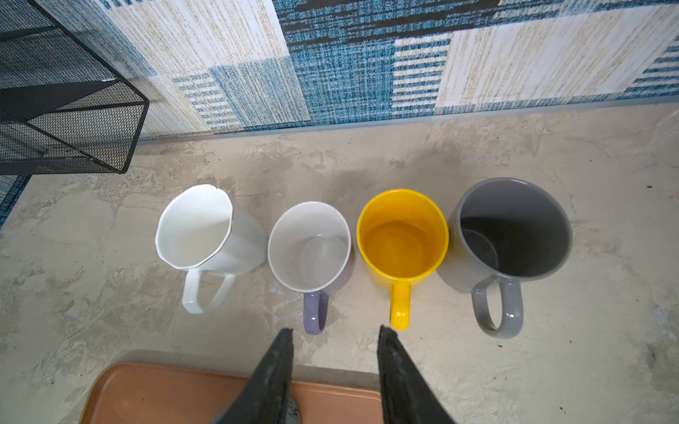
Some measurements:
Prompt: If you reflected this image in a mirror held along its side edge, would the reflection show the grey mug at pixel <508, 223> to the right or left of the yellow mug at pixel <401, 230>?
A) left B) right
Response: A

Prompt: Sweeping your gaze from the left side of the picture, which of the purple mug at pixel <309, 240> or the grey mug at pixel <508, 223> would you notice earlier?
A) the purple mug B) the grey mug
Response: A

